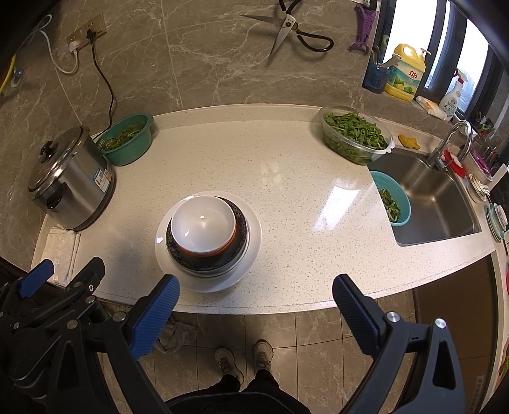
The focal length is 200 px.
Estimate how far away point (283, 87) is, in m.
0.520
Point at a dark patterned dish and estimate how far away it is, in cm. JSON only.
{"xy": [241, 232], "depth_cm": 34.6}
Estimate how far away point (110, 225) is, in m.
0.422
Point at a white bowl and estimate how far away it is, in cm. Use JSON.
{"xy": [203, 224], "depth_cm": 36.2}
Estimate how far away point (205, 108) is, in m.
0.567
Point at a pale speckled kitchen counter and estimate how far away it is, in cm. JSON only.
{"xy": [286, 166], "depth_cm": 51.1}
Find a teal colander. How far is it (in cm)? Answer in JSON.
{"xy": [393, 197], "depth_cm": 71.3}
